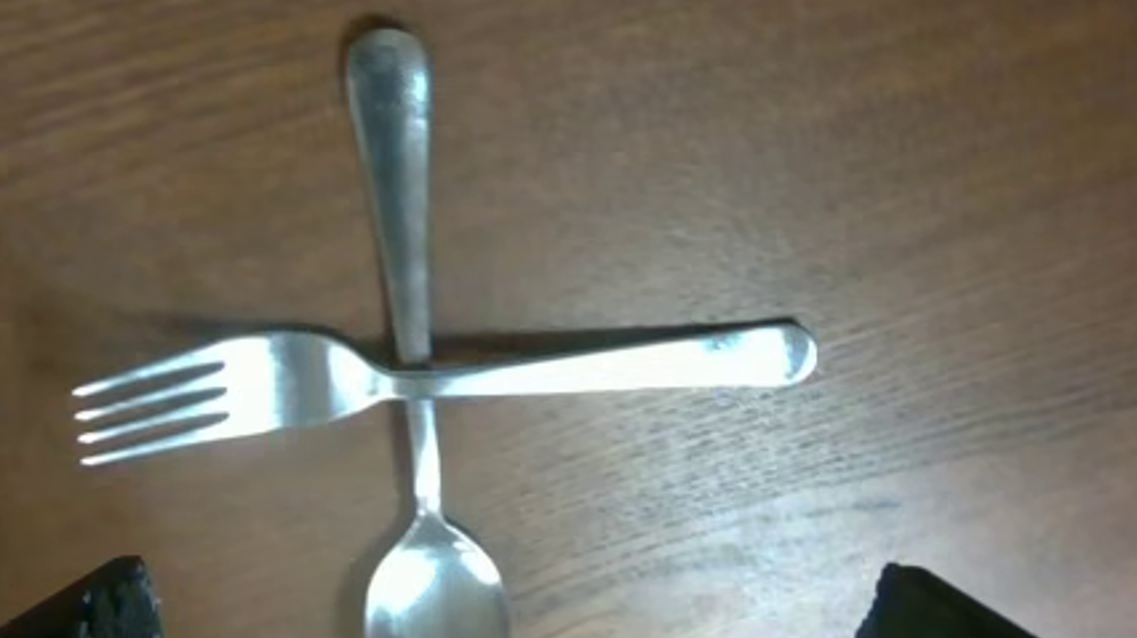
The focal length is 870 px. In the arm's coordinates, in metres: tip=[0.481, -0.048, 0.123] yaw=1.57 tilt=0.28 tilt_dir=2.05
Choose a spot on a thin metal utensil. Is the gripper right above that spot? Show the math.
Thin metal utensil: pixel (262, 383)
Spot straight below the gripper: (386, 282)
Offset right in the picture ~ -0.031 m
Offset up in the picture ~ -0.023 m
Picture right, in the arm's axes = (cos(yaw), sin(yaw)) = (cos(1.57), sin(1.57)) = (0.001, 1.000)
Picture up, in the arm's axes = (-sin(yaw), cos(yaw)) = (-1.000, 0.001)
Move = offset right * picture right + offset up * picture up = -0.031 * (0.001, 1.000) + (-0.023) * (-1.000, 0.001) = (0.023, -0.031) m
New position = tip + move = (0.481, -0.048) + (0.023, -0.031) = (0.504, -0.079) m
Length of the move = sqrt(0.023**2 + (-0.031)**2) = 0.039 m
Lined up (within 0.02 m)? 0.039 >= 0.02, so no
